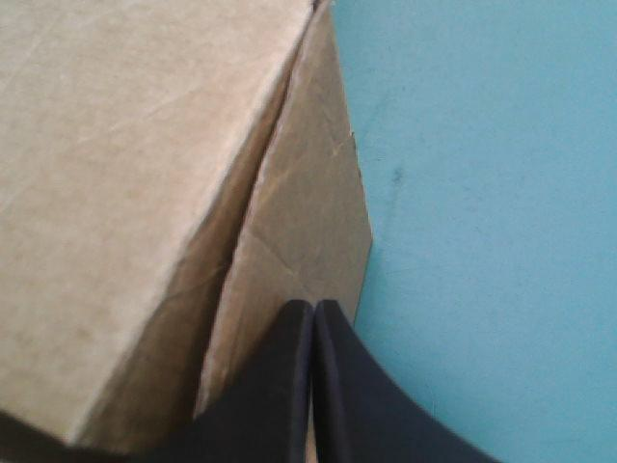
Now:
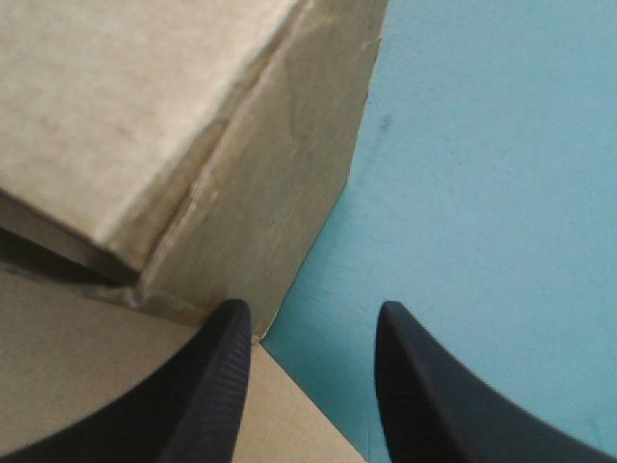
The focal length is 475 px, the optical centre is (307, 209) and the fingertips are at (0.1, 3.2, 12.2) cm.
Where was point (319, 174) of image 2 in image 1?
[335, 261]
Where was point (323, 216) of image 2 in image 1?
[357, 284]
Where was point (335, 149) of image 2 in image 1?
[343, 234]
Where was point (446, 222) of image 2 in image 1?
[478, 261]
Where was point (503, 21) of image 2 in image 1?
[493, 49]
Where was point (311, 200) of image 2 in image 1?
[337, 284]
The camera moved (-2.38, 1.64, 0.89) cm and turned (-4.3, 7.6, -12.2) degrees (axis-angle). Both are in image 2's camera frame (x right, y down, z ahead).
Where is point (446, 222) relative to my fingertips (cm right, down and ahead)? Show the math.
In image 1: (478, 261)
Lens distortion: small
With the camera's turn undone = (478, 261) rotated by (4.3, -7.6, 12.2) degrees = (399, 251)
Disparity in x = 399 − 446 = -47 px
Pixels from centre = 399 − 307 = 92 px
Depth = (focal length × move right − pixels from centre × move ahead) ÷ disparity = (475 × (-2.38) − 92 × 0.89) ÷ (-47) = (-1130.5 − 81.88) ÷ (-47) = -1212.38 ÷ (-47) = 25.8 cm
Right of the camera = (x − centre x) × depth ÷ focal length = (446 − 307) × 25.8 ÷ 475 = 7.5 cm
Down from the camera = (y − centre y) × depth ÷ focal length = (222 − 209) × 25.8 ÷ 475 = 0.7 cm
From the fingertips = (right, down, depth) − fingertips = (7.5, 0.7, 25.8) − (0.1, 3.2, 12.2) = (7.4, -2.5, 13.6) cm
Between the fingers? no
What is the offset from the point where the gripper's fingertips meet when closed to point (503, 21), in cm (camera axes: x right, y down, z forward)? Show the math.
In image 1: (493, 49)
Lens distortion: small
With the camera's turn undone = (493, 49) rotated by (4.3, -7.6, 12.2) degrees = (460, 53)
Disparity in x = 460 − 503 = -43 px
Pixels from centre = 460 − 307 = 153 px
Depth = (focal length × move right − pixels from centre × move ahead) ÷ disparity = (475 × (-2.38) − 153 × 0.89) ÷ (-43) = (-1130.5 − 136.17) ÷ (-43) = -1266.67 ÷ (-43) = 29.5 cm
Right of the camera ≈ 12.0 cm
Down from the camera ≈ -11.5 cm
From the fingertips = (right, down, depth) − fingertips = (12.0, -11.5, 29.5) − (0.1, 3.2, 12.2) = (11.9, -14.7, 17.3) cm
Between the fingers? no
